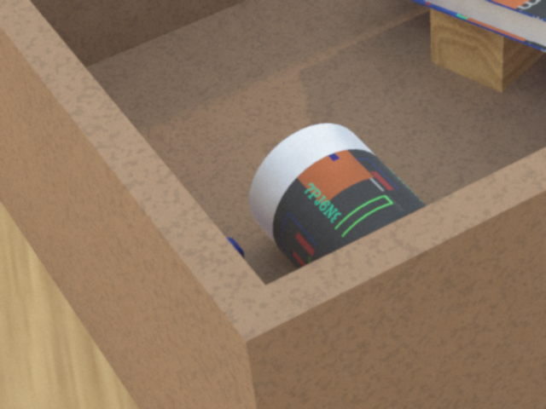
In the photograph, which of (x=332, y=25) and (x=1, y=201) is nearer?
(x=1, y=201)

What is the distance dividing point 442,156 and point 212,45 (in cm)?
11.0

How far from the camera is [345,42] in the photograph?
53.8 centimetres

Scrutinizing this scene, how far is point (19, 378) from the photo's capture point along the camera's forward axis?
0.436 meters

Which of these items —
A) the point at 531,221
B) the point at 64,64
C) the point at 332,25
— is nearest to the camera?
the point at 531,221

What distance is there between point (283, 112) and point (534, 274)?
8.05 inches

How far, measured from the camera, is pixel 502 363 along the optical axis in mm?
337

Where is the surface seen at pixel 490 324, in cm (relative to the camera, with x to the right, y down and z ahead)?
(5.0, 2.8, 32.4)

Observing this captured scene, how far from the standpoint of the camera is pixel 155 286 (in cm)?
33.2

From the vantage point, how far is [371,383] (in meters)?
0.313

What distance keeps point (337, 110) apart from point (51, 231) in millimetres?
129

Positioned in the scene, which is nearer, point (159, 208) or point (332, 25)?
point (159, 208)

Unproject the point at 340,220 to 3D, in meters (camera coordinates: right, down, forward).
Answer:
(0.020, 0.005, 0.412)

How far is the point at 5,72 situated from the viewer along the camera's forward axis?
1.266 ft

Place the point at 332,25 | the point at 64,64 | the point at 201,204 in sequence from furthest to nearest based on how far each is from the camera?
the point at 332,25, the point at 201,204, the point at 64,64

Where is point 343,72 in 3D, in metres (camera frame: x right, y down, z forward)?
(0.026, -0.050, 0.525)

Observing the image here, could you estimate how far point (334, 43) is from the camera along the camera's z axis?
0.538 metres

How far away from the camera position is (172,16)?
0.549 m

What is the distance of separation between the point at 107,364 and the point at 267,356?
159 millimetres

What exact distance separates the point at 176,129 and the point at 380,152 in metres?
0.076

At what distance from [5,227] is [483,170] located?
0.544 feet

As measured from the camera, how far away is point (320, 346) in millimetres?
295
